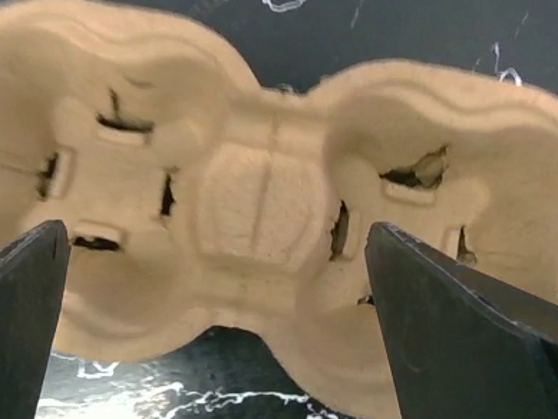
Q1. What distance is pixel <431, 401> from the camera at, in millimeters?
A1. around 112mm

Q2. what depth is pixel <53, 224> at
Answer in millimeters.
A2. around 138mm

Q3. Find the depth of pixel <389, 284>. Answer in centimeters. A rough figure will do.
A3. around 14cm

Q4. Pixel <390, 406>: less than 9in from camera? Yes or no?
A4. yes

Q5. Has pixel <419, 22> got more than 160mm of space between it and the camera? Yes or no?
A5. yes

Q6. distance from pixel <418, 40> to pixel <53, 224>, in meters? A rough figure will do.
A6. around 0.19m

